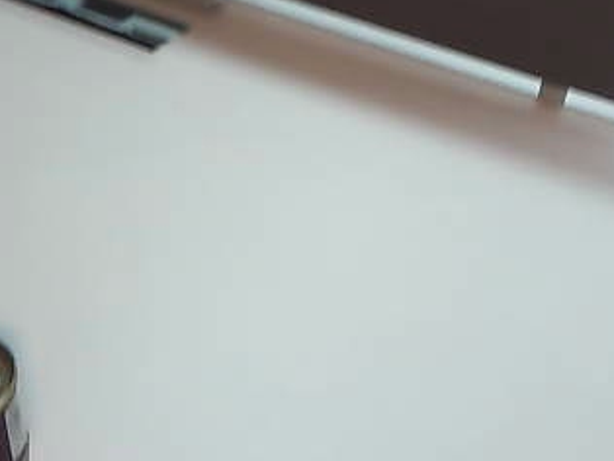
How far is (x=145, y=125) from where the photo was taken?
2.197ft

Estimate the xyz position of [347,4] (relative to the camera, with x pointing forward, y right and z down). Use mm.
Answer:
(785, 36, -202)

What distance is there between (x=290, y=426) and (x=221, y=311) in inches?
3.57

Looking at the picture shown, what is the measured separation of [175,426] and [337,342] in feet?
0.346

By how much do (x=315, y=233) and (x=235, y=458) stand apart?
0.603ft

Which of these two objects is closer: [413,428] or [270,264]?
[413,428]

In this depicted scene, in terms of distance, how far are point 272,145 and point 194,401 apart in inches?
9.83

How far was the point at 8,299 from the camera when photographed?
0.514 metres

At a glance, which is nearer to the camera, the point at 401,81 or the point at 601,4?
the point at 601,4

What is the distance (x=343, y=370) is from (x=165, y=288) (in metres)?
0.119

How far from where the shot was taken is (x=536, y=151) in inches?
27.29

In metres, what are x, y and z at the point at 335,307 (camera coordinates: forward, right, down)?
(0.533, 0.017, 0.046)

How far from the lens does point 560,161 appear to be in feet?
2.242

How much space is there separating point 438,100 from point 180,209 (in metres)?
0.263

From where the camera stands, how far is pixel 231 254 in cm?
56.2

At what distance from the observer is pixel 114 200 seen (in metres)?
0.595

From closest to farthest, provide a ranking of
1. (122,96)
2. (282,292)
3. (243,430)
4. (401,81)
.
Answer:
(243,430) < (282,292) < (122,96) < (401,81)

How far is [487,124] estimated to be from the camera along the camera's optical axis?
0.719 m

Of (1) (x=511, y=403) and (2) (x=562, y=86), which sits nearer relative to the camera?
(1) (x=511, y=403)

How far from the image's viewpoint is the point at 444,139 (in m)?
0.694

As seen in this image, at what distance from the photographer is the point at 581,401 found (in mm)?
491

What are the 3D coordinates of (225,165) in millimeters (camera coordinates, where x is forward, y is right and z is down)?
(639, -58, -47)

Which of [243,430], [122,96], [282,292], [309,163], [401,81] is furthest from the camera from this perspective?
[401,81]
